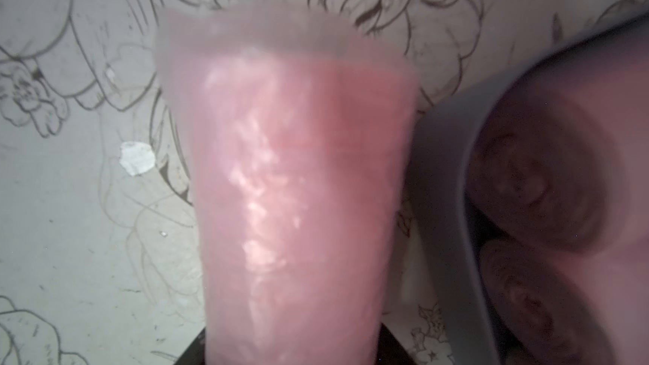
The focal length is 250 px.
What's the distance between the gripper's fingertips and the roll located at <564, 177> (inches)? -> 3.5 in.
